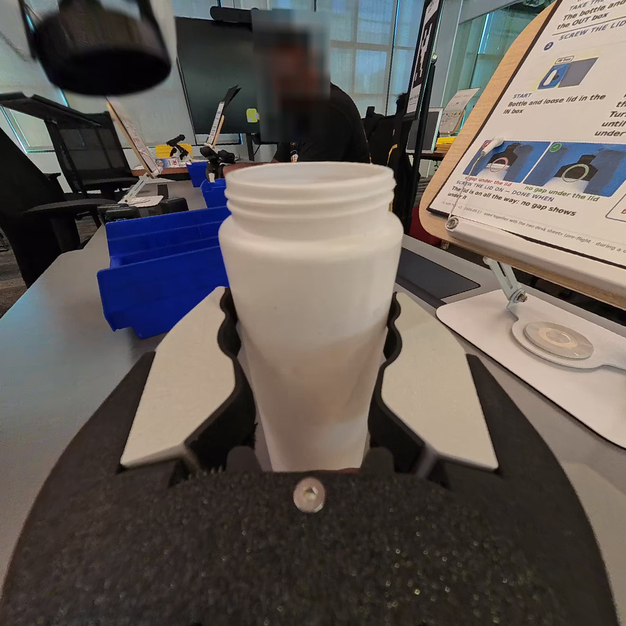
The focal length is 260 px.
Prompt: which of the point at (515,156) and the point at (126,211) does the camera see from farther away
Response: Farther: the point at (126,211)

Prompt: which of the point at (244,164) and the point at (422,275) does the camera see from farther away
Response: Farther: the point at (244,164)

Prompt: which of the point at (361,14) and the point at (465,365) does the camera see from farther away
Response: Farther: the point at (361,14)

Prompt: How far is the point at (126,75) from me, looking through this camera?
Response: 15.2 centimetres from the camera.

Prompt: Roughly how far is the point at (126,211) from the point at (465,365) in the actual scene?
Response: The distance is about 91.9 centimetres.

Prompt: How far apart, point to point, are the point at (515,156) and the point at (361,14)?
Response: It comes to 614.8 centimetres.

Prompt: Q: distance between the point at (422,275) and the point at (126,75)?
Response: I'd say 43.9 centimetres.

